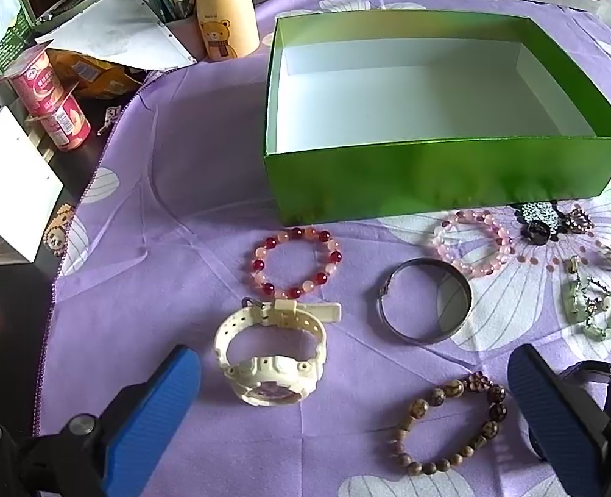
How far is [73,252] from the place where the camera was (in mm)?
289

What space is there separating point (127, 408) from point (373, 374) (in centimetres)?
16.2

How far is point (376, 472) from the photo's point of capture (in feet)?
0.598

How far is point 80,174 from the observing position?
35.1cm

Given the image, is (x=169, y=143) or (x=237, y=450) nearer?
(x=237, y=450)

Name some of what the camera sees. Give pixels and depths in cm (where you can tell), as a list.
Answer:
- silver bangle (425,302)
- yellow bottle (221,7): 35.8 cm
- green box (443,182): 23.4 cm
- white container (7,182)
- pale pink bead bracelet (469,243)
- brown bead bracelet (449,422)

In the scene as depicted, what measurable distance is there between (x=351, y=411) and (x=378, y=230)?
0.416ft

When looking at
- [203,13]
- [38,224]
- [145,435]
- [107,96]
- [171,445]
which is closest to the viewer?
[145,435]

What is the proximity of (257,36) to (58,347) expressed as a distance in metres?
0.411

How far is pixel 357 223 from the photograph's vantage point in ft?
0.879

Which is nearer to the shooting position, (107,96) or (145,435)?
(145,435)

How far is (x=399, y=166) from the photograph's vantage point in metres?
0.221

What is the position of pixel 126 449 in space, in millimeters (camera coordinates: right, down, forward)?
(-43, 46, 71)

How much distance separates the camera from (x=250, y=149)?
1.061 feet

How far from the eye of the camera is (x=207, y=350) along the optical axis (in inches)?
9.17

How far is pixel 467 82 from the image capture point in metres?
0.343

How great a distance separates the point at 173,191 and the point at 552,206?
1.048 feet

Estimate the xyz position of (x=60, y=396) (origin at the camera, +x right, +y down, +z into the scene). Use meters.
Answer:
(-0.190, 0.111, 0.224)
